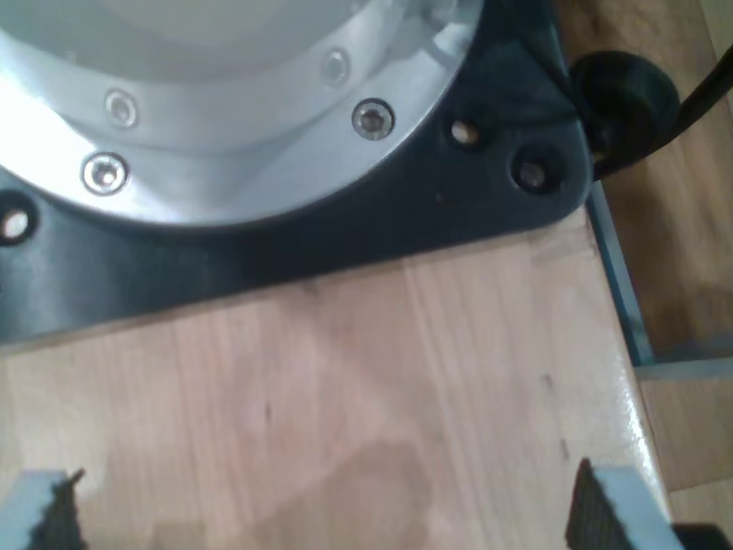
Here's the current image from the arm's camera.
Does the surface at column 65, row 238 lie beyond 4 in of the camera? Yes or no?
yes
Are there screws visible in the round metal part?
Yes, screws are visible in the round metal part.
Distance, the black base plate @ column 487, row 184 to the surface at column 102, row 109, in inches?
3.7 in
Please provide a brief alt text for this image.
Black mounting plate on a wooden surface
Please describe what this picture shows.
A black plate with a round, silver-coloured metal part fastened to it rests on a light wooden surface, with a dark cable at the upper right and the tips of a gripper at the lower edge.
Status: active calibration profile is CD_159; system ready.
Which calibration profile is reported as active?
CD_159
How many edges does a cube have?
A cube has twelve edges.
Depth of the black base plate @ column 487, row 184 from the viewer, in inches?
7.4 in
